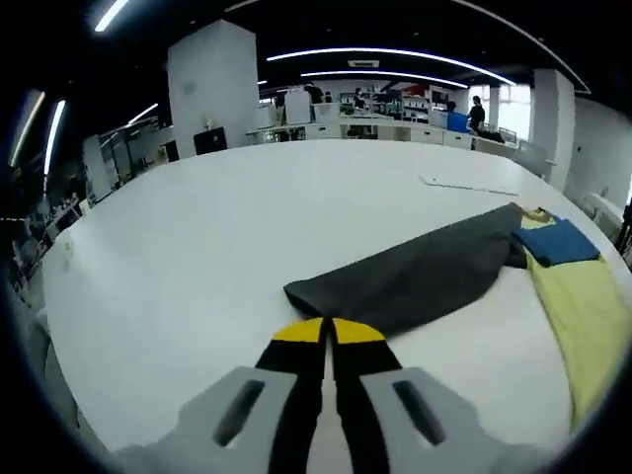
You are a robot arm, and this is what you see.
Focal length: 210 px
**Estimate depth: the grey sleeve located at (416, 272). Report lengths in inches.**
Somewhere near 7.3 in.

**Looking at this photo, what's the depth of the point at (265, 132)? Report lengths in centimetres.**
I'd say 233.5 cm.

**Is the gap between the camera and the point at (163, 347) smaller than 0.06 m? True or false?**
False

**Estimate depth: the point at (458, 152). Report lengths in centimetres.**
Its depth is about 74.4 cm.

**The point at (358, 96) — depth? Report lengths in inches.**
186.3 in from the camera.

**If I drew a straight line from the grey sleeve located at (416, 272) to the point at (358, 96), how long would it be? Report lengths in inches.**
234.0 in or so.

